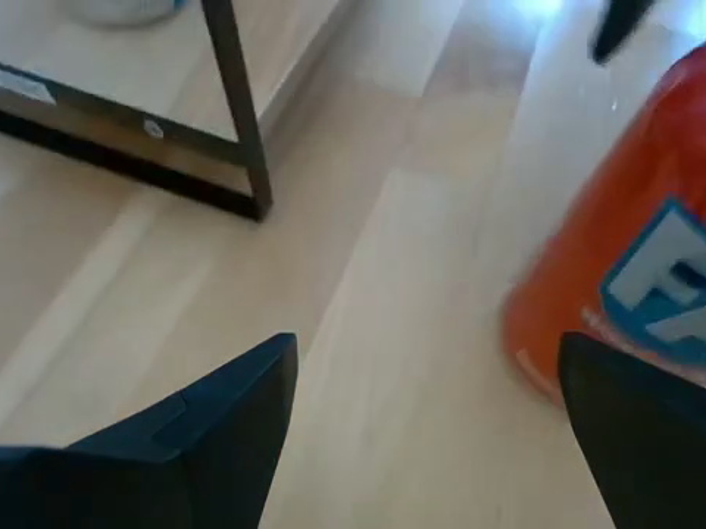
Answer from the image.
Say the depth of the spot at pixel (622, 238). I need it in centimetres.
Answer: 10.2 cm.
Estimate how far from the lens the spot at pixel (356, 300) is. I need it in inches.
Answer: 7.2 in.
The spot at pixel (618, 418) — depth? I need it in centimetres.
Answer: 7.9 cm.
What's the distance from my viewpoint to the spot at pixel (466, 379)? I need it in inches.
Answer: 6.7 in.
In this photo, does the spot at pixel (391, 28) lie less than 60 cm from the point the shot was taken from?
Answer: Yes.
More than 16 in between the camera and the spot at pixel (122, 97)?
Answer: No.
